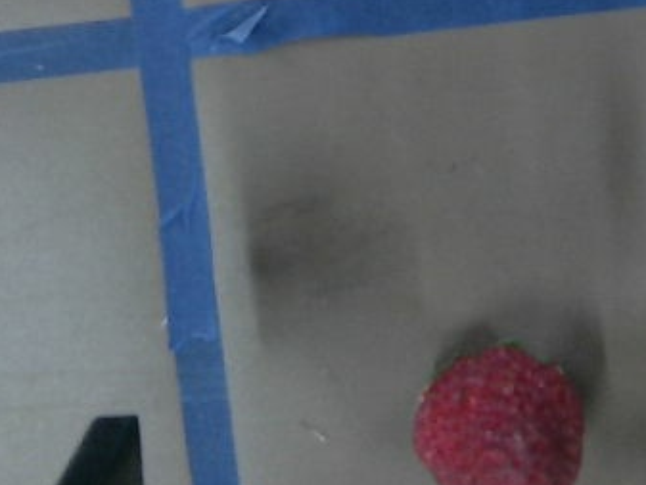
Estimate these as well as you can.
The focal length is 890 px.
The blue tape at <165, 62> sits 82 millimetres from the gripper's fingertips.
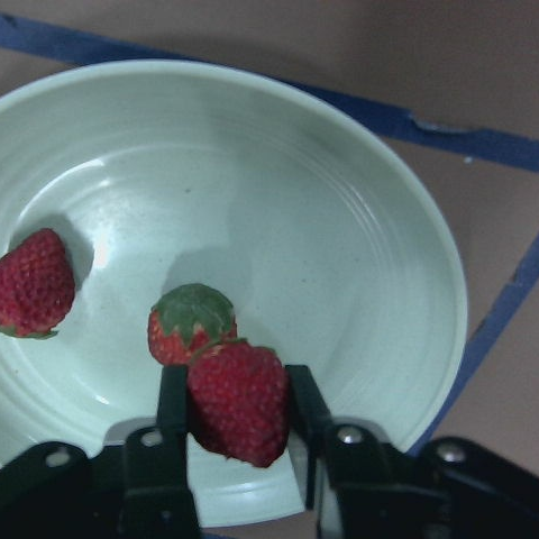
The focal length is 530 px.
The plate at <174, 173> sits 72 millimetres from the gripper's fingertips.
